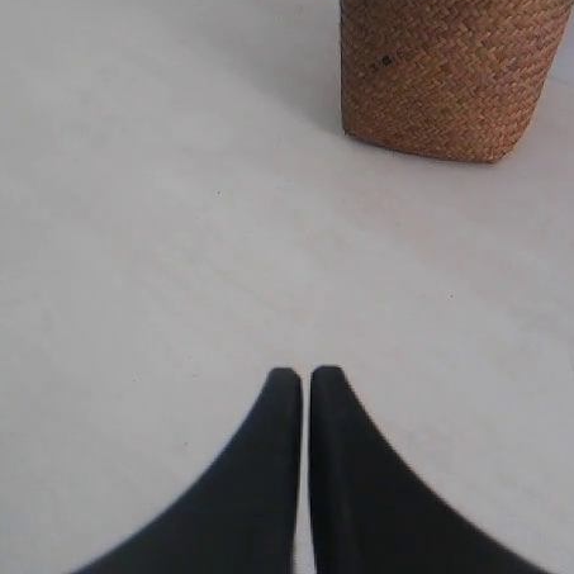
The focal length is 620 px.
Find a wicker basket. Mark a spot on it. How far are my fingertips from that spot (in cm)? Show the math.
Where the fingertips would meet: pixel (308, 410), depth ≈ 12.0 cm
Wicker basket: pixel (454, 53), depth ≈ 49.1 cm
Forward = object depth - fingertip depth = 49.1 - 12.0 = 37.1 cm
Right of the fingertips ≈ 11.2 cm
Down from the fingertips ≈ -18.1 cm
Straight-line distance = √(forward² + right² + down²) = √(37.1² + 11.2² + (-18.1)²) = 42.8 cm
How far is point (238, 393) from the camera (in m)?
0.41
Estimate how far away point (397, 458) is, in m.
0.08
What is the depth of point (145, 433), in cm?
38.7
